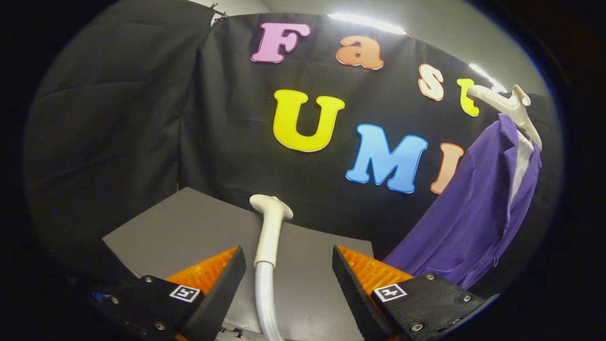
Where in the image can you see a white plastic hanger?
(509, 104)

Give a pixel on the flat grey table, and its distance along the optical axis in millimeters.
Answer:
(169, 231), 303 millimeters

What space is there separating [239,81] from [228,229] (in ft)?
2.484

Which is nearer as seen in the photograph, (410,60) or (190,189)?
(190,189)

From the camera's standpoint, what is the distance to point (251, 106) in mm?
792

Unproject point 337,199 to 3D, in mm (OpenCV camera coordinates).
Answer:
(175, 164, 903)

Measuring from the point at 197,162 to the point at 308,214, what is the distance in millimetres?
653

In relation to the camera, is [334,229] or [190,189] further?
[334,229]

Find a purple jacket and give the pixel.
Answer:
[472,214]

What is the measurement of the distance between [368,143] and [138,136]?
105.7cm

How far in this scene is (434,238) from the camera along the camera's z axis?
294 millimetres

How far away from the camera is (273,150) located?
863 mm

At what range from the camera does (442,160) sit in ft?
2.477

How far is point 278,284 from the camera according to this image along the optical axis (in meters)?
0.262

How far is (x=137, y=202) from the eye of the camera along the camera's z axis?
0.623 m

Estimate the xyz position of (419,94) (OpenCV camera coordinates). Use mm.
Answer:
(571, -416, 696)

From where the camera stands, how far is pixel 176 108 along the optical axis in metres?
0.701

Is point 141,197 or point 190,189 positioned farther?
point 141,197

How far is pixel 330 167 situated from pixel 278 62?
643 mm

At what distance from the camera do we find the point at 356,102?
790mm
